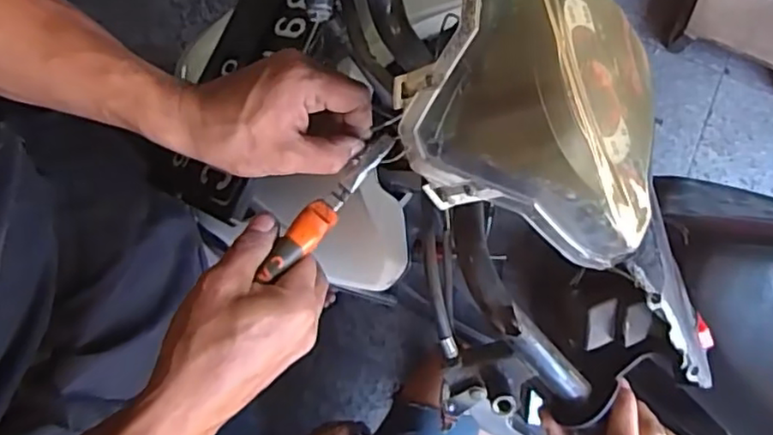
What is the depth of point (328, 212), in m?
0.405
